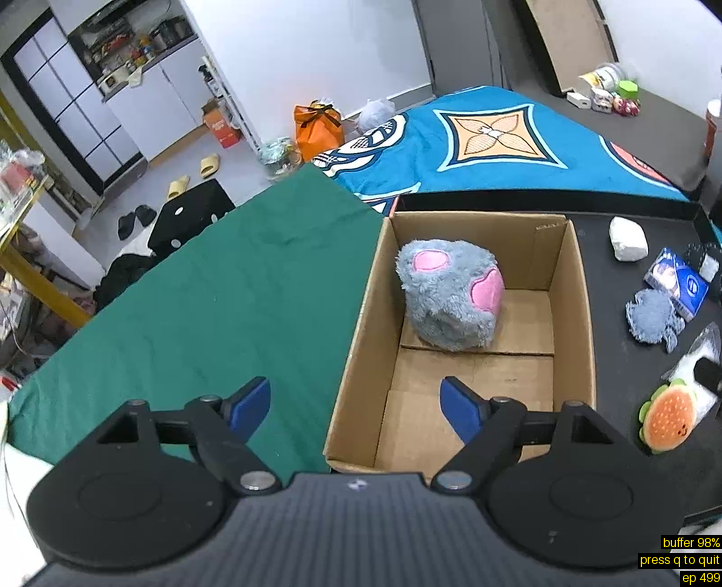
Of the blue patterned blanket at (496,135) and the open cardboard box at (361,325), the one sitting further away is the blue patterned blanket.
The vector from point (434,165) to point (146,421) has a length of 48.0 cm.
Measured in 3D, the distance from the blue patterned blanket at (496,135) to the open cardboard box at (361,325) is 42.4 cm.
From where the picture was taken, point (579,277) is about 19.5 cm away.
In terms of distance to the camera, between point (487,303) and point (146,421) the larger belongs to point (487,303).
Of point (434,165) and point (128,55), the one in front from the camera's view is point (434,165).
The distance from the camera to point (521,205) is 35.1 cm.
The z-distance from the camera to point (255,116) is 124.4 cm.
